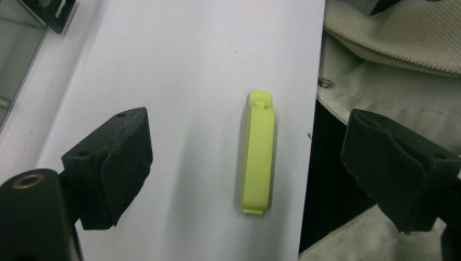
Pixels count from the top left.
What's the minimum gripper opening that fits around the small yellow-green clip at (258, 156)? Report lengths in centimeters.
1.5 cm.
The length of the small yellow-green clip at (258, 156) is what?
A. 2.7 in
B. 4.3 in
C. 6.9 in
A. 2.7 in
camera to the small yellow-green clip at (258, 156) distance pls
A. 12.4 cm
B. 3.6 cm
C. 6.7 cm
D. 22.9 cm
A. 12.4 cm
